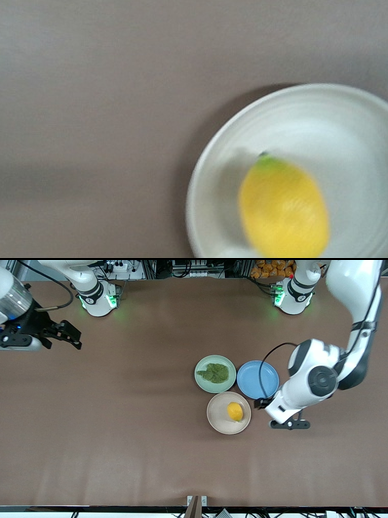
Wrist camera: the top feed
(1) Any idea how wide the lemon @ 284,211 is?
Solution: 7.1 cm.
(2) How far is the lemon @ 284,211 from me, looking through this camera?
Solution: 28.1 cm.
